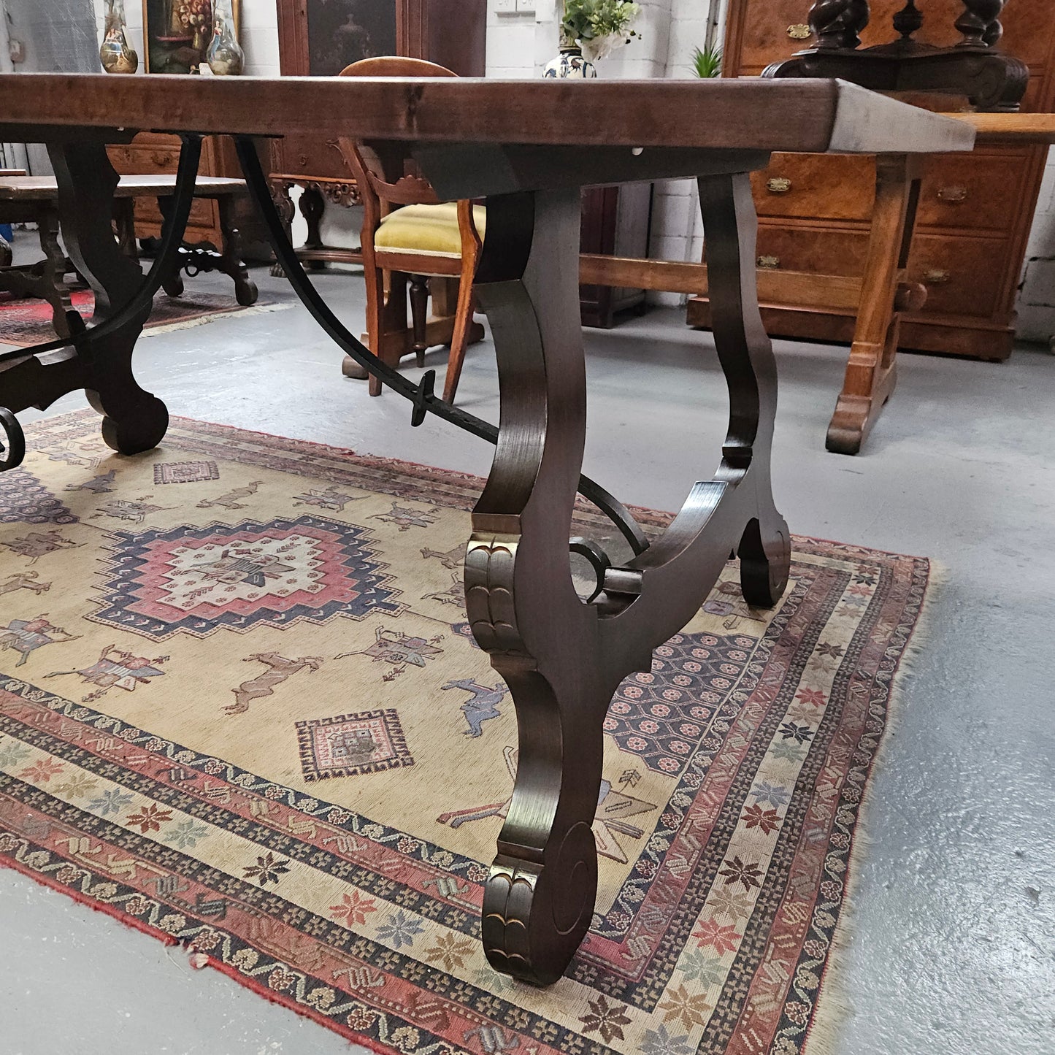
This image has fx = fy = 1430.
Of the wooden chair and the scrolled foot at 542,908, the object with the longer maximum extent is the wooden chair.
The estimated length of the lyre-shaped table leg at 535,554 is 76 centimeters.
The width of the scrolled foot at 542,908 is 10 centimeters.
